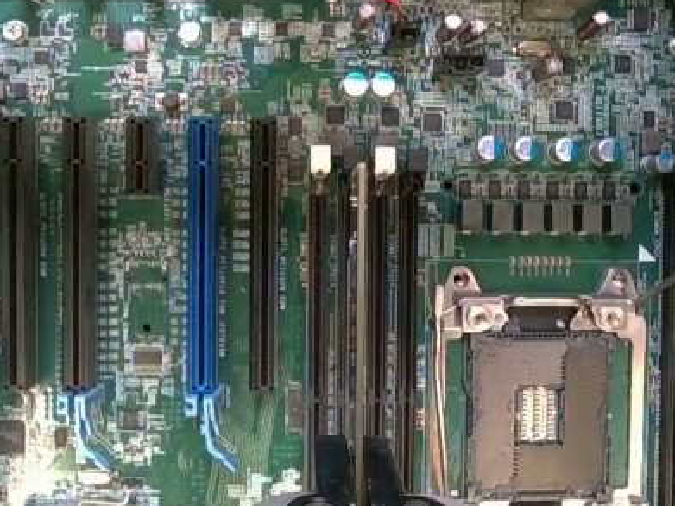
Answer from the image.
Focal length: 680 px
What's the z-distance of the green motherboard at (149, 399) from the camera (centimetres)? 23 centimetres
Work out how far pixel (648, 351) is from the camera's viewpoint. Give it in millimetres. 243 millimetres
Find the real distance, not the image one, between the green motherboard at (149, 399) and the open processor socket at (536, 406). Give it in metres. 0.13 metres
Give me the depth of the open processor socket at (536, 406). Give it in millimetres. 239 millimetres
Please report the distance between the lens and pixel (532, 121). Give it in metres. 0.24 metres
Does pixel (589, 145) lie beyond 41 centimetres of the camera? no
